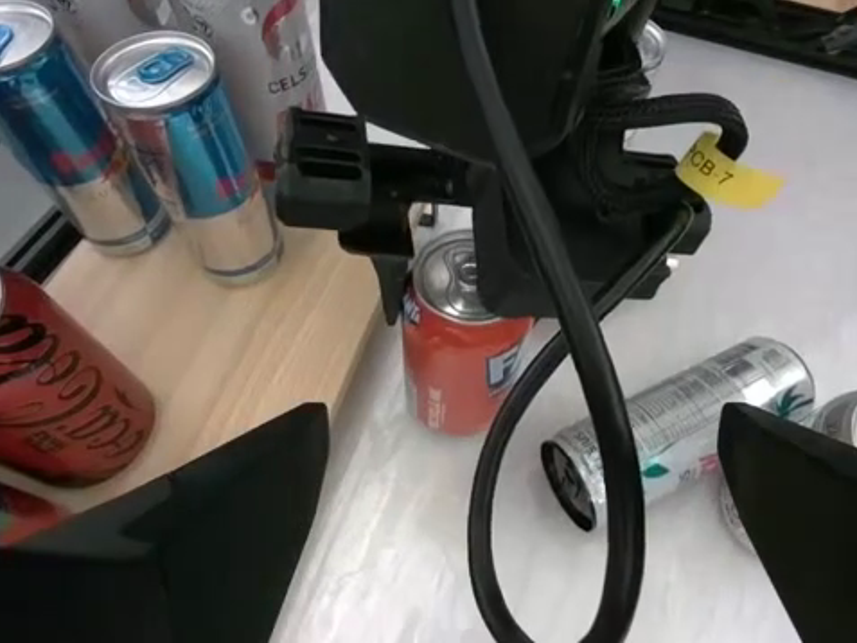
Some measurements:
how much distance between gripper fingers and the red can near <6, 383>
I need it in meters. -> 0.200 meters
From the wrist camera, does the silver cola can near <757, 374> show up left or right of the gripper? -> right
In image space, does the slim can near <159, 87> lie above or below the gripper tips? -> above
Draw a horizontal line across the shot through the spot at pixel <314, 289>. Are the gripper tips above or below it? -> below
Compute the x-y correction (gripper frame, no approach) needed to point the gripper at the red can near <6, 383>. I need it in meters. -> 0.175 meters to the left, then 0.035 meters down
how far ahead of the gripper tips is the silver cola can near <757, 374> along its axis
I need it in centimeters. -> 20.3 centimeters
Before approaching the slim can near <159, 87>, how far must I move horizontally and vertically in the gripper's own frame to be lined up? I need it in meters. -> 0.143 meters to the left, then 0.067 meters up
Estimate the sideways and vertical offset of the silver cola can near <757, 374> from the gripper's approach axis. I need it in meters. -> 0.155 meters to the right, then 0.083 meters down
